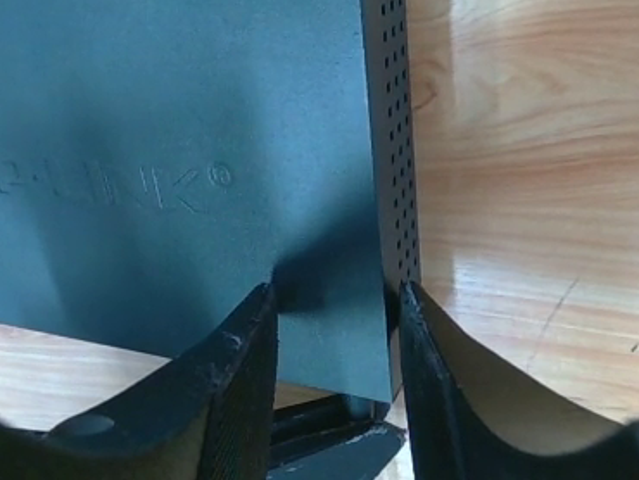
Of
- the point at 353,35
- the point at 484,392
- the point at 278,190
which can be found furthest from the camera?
the point at 278,190

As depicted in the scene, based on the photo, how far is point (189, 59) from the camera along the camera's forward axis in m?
0.130

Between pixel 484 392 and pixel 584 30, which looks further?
pixel 584 30

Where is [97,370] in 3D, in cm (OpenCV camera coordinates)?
(-7.7, 4.5, 23.7)

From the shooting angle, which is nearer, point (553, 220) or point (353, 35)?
point (353, 35)

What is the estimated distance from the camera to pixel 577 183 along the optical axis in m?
0.137

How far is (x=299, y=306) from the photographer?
150 mm

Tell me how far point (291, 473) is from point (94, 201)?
0.265 feet

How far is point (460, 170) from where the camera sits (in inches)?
5.78

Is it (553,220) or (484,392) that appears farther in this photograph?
(553,220)

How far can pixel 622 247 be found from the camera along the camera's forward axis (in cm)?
14.0

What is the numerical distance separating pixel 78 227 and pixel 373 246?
76mm

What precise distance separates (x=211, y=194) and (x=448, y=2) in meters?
0.063

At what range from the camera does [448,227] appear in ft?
0.508

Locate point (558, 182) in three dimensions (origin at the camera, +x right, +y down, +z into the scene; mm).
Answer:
(51, -12, 139)

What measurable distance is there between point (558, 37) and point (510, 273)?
5.5 centimetres

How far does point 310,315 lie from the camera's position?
15.0 centimetres

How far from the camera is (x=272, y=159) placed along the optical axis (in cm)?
13.4

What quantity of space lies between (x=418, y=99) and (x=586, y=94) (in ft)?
0.113

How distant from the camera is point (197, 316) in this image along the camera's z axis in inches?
6.45

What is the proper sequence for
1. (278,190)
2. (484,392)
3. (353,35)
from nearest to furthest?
(484,392), (353,35), (278,190)

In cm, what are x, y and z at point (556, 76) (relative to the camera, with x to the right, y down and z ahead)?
(4.7, -3.2, 12.9)

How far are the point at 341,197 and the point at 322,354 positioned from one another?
1.61 inches
